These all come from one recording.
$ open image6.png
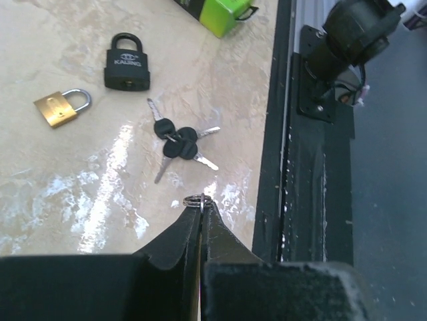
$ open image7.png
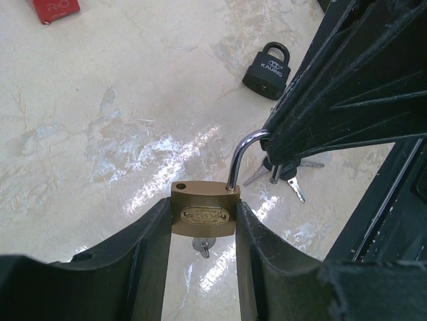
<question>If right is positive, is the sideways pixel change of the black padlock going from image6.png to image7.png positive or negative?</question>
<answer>positive</answer>
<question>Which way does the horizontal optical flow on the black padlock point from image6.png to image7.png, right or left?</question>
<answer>right</answer>
